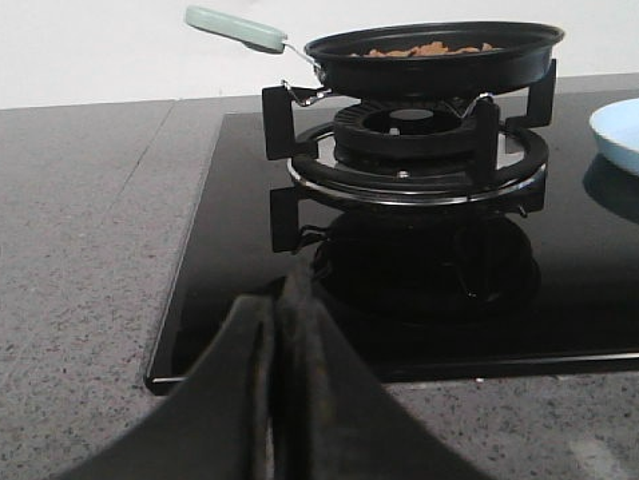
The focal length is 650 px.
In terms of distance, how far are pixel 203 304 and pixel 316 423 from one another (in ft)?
0.766

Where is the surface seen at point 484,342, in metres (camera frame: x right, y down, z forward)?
(0.066, 0.041, 0.272)

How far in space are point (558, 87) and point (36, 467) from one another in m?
0.627

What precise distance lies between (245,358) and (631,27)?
0.757m

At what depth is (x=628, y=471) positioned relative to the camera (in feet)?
0.709

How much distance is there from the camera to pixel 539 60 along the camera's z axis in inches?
15.64

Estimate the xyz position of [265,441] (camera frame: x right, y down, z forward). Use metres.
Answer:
(-0.007, 0.026, 0.088)

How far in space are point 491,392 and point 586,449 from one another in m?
0.037

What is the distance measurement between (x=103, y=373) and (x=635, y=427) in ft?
0.646

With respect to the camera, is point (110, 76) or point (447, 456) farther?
point (110, 76)

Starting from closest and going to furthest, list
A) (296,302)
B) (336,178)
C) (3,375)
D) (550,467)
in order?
(296,302) → (550,467) → (3,375) → (336,178)

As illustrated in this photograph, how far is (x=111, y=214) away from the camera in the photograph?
1.382 ft

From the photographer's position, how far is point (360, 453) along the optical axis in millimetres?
72

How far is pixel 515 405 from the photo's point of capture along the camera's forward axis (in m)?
0.243

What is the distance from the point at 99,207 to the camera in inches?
17.00

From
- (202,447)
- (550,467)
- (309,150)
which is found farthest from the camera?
(309,150)

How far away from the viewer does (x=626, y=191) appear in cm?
40.7

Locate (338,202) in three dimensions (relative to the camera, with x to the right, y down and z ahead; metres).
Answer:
(0.012, -0.023, 0.408)

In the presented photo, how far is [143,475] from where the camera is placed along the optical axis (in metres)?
0.064

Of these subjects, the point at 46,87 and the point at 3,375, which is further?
the point at 46,87

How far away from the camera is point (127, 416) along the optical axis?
0.798ft

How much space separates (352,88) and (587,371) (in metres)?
0.215

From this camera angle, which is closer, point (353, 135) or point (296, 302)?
point (296, 302)
